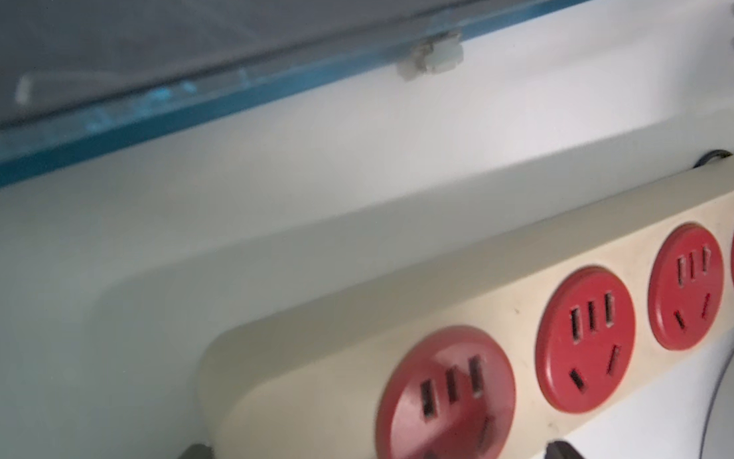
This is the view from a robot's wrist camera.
Operator: Give the range difference of point (x=367, y=145) relative to point (x=289, y=410).
Robot: 3.0 centimeters.
Operator: Distance, point (x=290, y=179) to point (x=289, y=410)?
Robot: 4.9 centimeters.
Operator: In this picture, how far from the camera is point (x=685, y=48)?
Robot: 17.2 centimeters.
Operator: Compute the depth of point (x=46, y=378) in camera coordinates.
Robot: 9.2 centimeters.
Operator: Can you tell how far point (x=42, y=321) is from the camera?
Robot: 9.0 centimeters.
Operator: Tell me how far it is between point (x=46, y=378) and point (x=367, y=145).
Robot: 8.4 centimeters.
Operator: Say how far point (x=685, y=48) is from point (x=42, y=321).
Robot: 22.4 centimeters.
